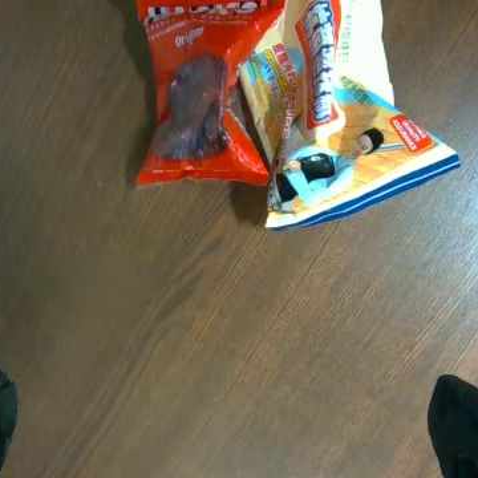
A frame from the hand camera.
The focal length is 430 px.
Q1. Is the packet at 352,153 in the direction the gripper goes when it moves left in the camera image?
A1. No

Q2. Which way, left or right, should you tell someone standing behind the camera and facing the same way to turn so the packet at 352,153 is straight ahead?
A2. Right

